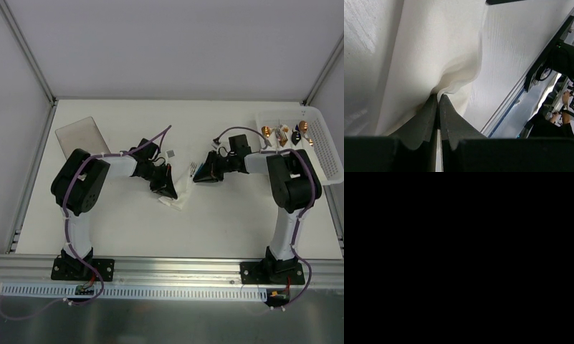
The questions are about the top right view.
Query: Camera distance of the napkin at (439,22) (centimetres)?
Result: Around 11.6 cm
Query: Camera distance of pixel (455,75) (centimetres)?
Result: Around 15.5 cm
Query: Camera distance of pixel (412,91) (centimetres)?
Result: Around 12.5 cm
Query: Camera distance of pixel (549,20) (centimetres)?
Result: Around 36.8 cm
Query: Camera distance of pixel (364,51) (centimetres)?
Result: Around 10.1 cm
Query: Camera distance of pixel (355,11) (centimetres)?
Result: Around 8.7 cm
